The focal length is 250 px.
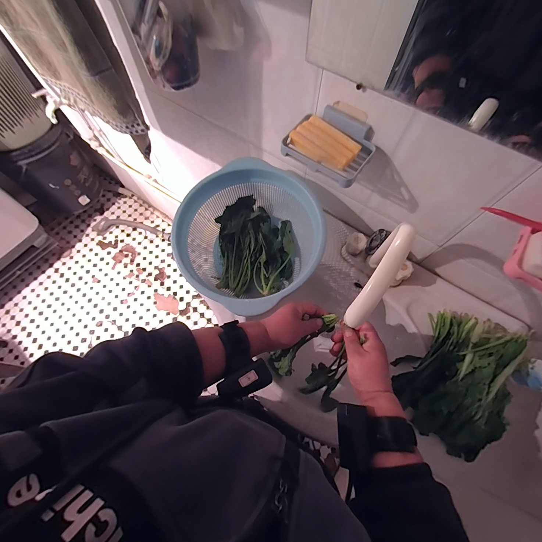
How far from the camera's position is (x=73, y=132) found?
1242 millimetres

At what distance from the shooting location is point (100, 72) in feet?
1.276

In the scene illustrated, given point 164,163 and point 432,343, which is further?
point 164,163

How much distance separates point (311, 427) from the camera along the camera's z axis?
461mm

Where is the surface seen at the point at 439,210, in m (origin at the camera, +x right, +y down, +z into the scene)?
(0.278, -0.100, 0.421)

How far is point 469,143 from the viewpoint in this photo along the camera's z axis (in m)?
0.327

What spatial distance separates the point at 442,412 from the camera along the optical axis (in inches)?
16.54

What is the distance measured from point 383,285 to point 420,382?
280mm

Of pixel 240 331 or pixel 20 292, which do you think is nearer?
pixel 240 331

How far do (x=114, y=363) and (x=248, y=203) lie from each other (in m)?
0.423

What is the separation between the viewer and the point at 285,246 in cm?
56.7

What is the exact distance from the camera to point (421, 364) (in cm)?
48.3

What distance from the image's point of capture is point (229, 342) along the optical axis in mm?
347

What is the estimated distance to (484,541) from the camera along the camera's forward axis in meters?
0.405

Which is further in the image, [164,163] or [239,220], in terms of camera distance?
[164,163]

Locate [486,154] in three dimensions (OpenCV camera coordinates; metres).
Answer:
(0.273, -0.148, 0.322)

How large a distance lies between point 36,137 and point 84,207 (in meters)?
0.381

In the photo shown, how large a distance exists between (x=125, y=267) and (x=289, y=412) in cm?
134.6

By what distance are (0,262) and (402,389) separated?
1699mm

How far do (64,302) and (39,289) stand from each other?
167 mm

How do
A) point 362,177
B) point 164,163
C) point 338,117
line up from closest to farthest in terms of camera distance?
point 338,117 → point 362,177 → point 164,163

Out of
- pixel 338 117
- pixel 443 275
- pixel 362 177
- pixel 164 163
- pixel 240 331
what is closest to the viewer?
pixel 240 331

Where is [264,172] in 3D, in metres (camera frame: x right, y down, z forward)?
(-0.014, -0.199, 0.515)
